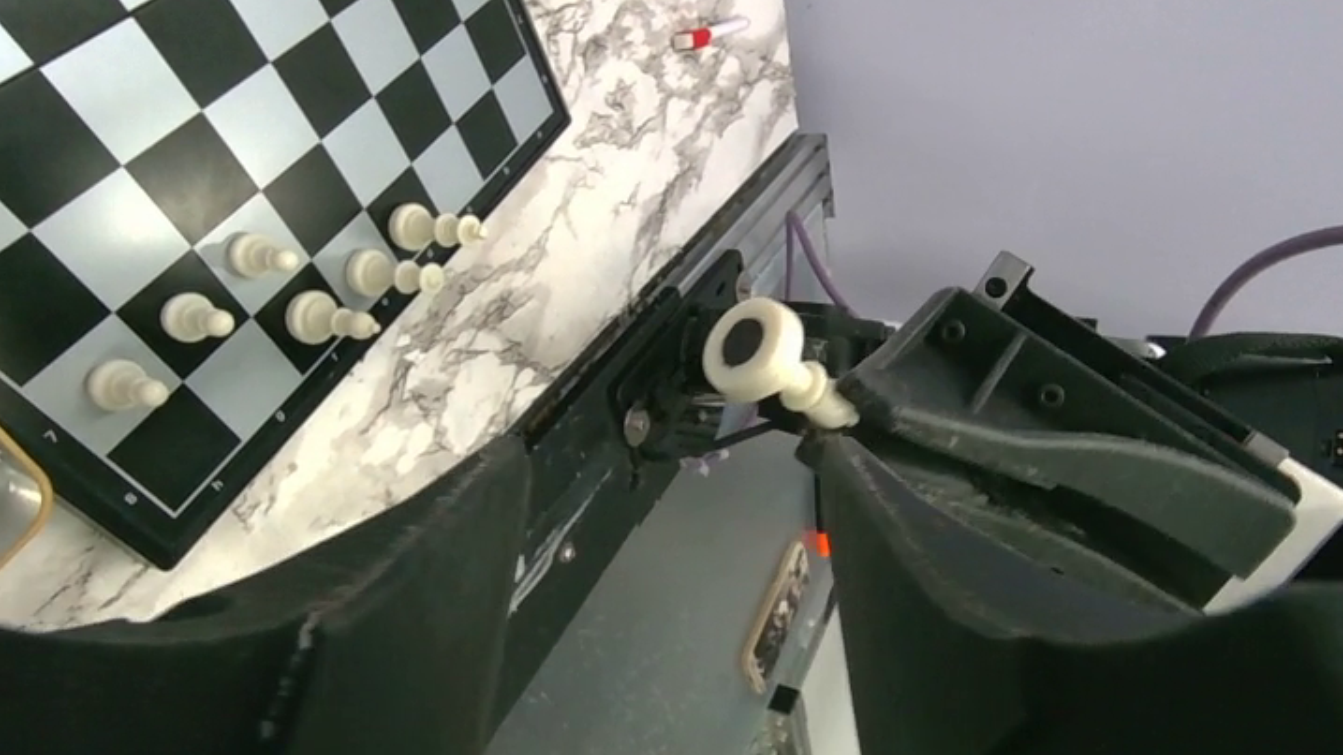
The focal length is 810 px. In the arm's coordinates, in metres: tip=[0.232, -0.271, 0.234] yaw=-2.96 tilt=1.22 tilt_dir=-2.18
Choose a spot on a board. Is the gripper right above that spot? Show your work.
Board: pixel (216, 66)
Spot straight below the gripper: (83, 365)
Gap right in the image ≈ 0.045 m
Gap up in the image ≈ 0.092 m
Image right, in the arm's axes = (cos(yaw), sin(yaw)) = (cos(-2.96), sin(-2.96)) = (-0.984, -0.181)
Image up, in the arm's axes = (-sin(yaw), cos(yaw)) = (0.181, -0.984)
Move = gap right × image right + gap up × image up = 0.045 × (-0.984, -0.181) + 0.092 × (0.181, -0.984) = (-0.028, -0.099) m
New position = tip + move = (0.232, -0.271) + (-0.028, -0.099) = (0.204, -0.370) m
Length of the move = √((-0.028)² + (-0.099)²) = 0.103 m
Lined up (within 0.02 m)? 0.103 ≥ 0.02, so no
